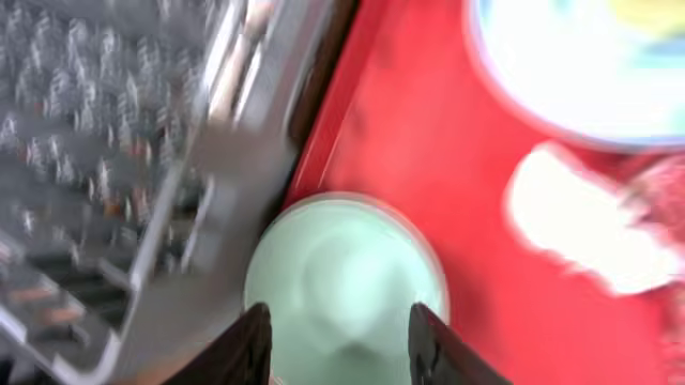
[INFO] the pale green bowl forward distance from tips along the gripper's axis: 12.4 centimetres
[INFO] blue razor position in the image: Blue razor not visible
